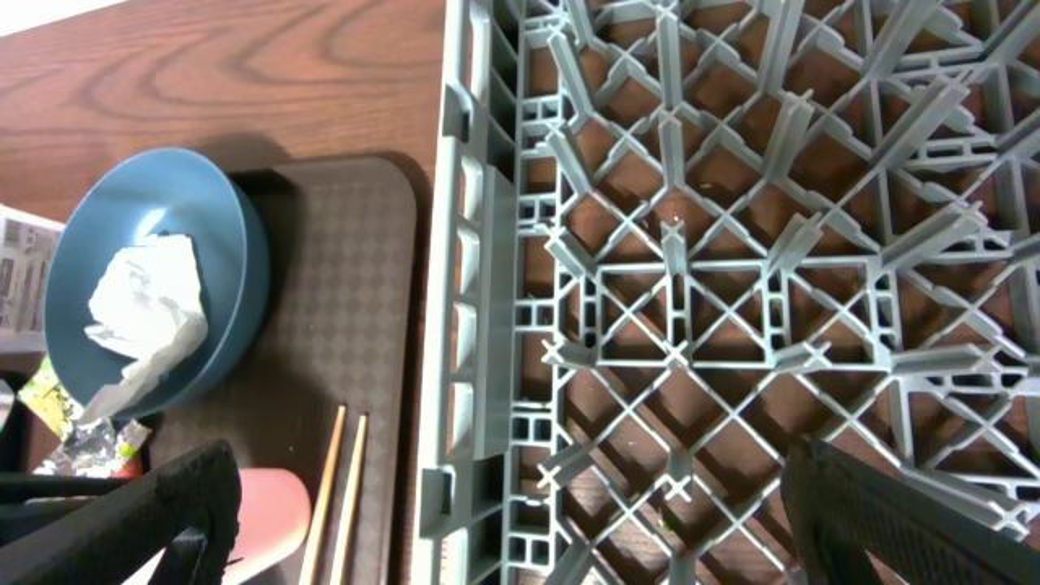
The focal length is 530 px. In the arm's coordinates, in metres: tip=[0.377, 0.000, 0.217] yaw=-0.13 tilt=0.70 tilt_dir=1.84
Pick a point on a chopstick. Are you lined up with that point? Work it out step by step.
Chopstick: at (345, 537)
Going straight down, the gripper lands at: (637, 428)
Gap right in the image ≈ -0.190 m
Gap up in the image ≈ -0.074 m
Image right, in the arm's axes = (cos(yaw), sin(yaw)) = (cos(-0.13), sin(-0.13)) = (0.992, -0.130)
Image up, in the arm's axes = (-sin(yaw), cos(yaw)) = (0.130, 0.992)
Move = gap right × image right + gap up × image up = -0.190 × (0.992, -0.130) + (-0.074) × (0.130, 0.992) = (-0.198, -0.049) m
Goal = tip + move = (0.377, 0.000) + (-0.198, -0.049) = (0.179, -0.049) m
Distance to move = √((-0.198)² + (-0.049)²) = 0.204 m
Lined up (within 0.02 m)? 0.204 ≥ 0.02, so no
